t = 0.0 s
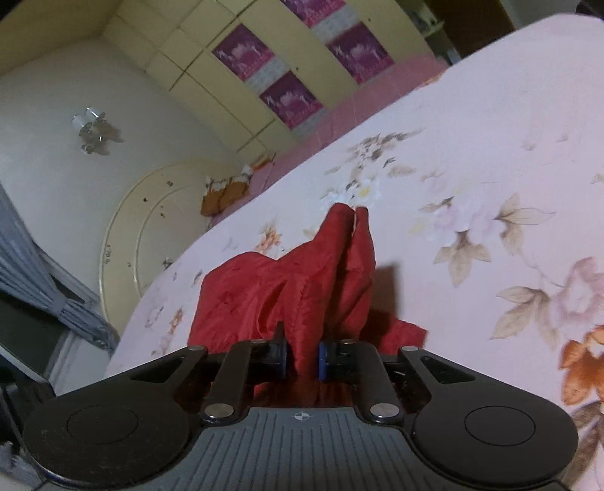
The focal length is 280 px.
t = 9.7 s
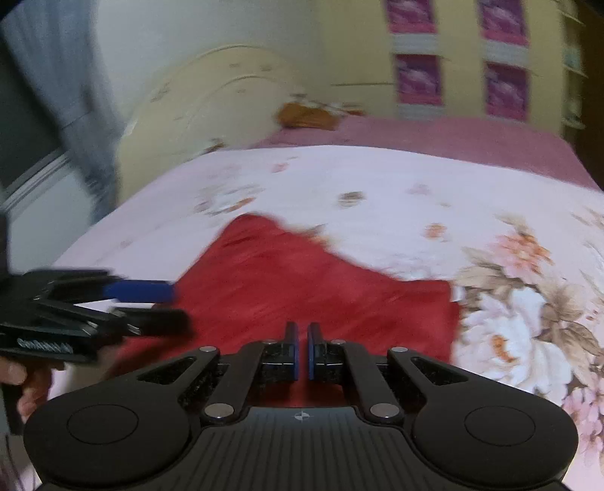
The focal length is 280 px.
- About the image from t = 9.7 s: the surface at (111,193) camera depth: 83.8 centimeters
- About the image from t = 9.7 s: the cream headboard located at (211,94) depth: 113.4 centimeters
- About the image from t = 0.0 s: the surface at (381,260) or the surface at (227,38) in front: the surface at (381,260)
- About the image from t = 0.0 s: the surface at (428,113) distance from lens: 37.5 centimeters
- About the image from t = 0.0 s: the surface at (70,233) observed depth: 116.7 centimeters
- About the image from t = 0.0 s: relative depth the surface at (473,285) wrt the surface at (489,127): -7.8 centimeters
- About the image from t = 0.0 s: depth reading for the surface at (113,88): 159.1 centimeters
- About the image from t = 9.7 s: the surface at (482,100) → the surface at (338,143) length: 134.9 centimeters
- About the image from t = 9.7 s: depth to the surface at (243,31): 119.8 centimeters
